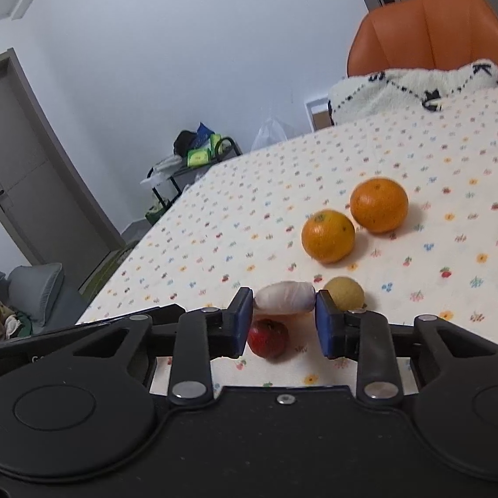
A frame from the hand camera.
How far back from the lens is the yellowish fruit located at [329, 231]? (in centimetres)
22.6 centimeters
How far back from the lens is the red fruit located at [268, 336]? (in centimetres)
17.7 centimeters
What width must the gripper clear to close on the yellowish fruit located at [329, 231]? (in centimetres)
3.8 centimeters
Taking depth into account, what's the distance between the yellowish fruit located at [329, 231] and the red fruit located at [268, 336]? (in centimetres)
8.5 centimeters
